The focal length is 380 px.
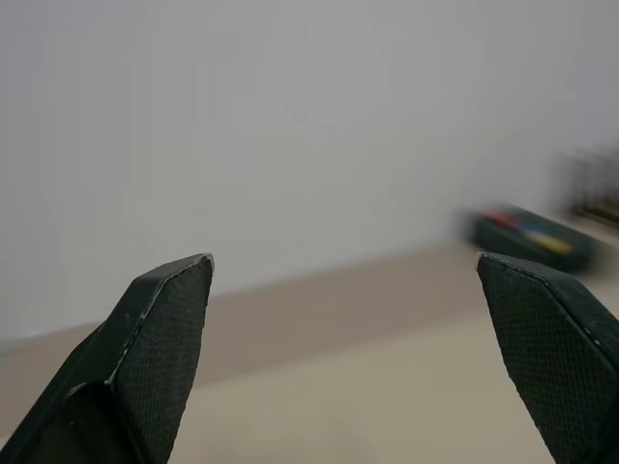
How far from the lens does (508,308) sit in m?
0.088

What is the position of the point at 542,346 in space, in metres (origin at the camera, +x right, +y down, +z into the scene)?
(0.046, 0.022, 0.074)

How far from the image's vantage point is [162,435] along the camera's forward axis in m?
0.069

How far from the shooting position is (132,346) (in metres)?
0.061

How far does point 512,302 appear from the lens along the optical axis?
86 mm

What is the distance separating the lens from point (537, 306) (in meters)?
0.075

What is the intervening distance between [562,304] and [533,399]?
22 millimetres

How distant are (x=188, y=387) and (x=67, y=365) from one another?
0.029m

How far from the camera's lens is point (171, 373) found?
0.073 m

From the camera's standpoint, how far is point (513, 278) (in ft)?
0.280

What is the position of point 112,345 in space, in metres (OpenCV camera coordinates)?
(-0.031, 0.018, 0.060)

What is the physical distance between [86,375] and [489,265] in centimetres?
9.1

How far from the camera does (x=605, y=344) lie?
6.0cm

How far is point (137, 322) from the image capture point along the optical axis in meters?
0.064

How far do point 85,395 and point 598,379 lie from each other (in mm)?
79

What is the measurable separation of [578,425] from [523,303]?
0.024 metres

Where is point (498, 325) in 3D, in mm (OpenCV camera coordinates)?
(47, 23, 93)
